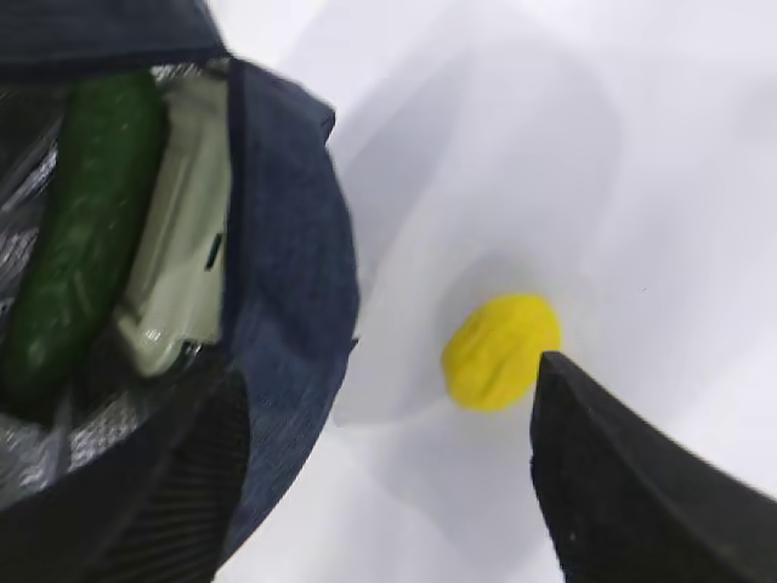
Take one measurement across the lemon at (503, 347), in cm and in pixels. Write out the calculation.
True size ≈ 7.8 cm
Endpoints: (456, 404), (544, 298)
Size in pixels = √((544 - 456)² + (404 - 298)²) = 138 px
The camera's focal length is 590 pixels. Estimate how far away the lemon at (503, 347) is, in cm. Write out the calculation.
Distance from the camera = focal length · true size / size in pixels = 590 · 7.8 / 138 = 33.3 cm
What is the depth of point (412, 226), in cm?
37.9
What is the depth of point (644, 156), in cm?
32.5
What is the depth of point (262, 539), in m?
0.381
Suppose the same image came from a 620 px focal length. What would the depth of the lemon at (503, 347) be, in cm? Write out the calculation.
Distance from the camera = focal length · true size / size in pixels = 620 · 7.8 / 138 = 35.0 cm
